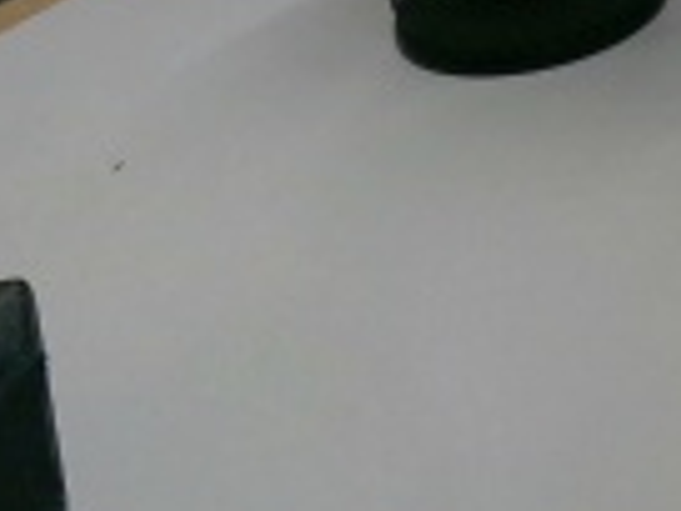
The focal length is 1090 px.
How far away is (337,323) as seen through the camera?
0.238 metres

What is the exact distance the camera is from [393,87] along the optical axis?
1.060 feet

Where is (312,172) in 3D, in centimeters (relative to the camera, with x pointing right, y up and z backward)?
(-0.6, 2.1, -29.6)

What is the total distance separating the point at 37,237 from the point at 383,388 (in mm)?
132

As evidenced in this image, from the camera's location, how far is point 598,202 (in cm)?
24.8

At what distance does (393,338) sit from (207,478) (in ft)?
0.159

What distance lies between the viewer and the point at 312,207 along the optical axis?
281 mm

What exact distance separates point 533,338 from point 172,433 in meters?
0.076

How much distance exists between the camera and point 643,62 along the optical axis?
0.296 metres

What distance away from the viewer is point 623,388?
0.647ft

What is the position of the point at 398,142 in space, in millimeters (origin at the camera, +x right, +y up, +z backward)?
(16, 30, -297)

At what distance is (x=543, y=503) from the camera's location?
18.0cm

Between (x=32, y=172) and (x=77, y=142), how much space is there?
0.018m

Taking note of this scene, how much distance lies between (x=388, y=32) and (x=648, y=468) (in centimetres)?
21.0

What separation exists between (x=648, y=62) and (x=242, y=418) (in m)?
0.153

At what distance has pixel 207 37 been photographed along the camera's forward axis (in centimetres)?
39.5

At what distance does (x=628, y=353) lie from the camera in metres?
0.205

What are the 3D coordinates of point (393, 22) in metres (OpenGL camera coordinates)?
(0.018, 0.074, -0.361)
